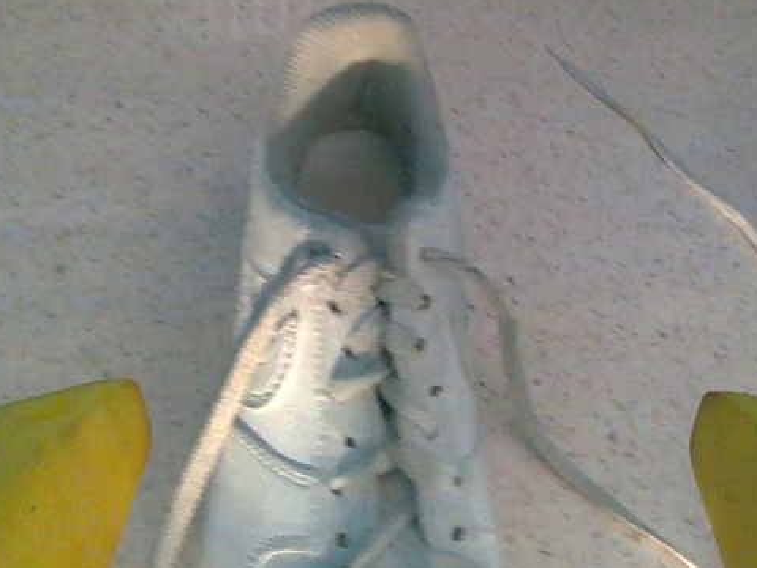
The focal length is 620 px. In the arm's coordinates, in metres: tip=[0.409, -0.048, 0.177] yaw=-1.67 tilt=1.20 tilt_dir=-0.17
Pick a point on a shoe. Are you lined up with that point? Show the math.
Shoe: pixel (338, 464)
Where the gripper would land if lowered vertically: (360, 551)
Offset right in the image: about -0.007 m
Offset up in the image: about 0.021 m
Image right, in the arm's axes = (cos(yaw), sin(yaw)) = (cos(-1.67), sin(-1.67)) = (-0.099, -0.995)
Image up, in the arm's axes = (-sin(yaw), cos(yaw)) = (0.995, -0.099)
Move = offset right * image right + offset up * image up = -0.007 * (-0.099, -0.995) + 0.021 * (0.995, -0.099) = (0.022, 0.005) m
Goal = tip + move = (0.409, -0.048) + (0.022, 0.005) = (0.431, -0.043) m
Distance to move = sqrt(0.022^2 + 0.005^2) = 0.023 m
Lined up (within 0.02 m)? 0.023 >= 0.02, so no
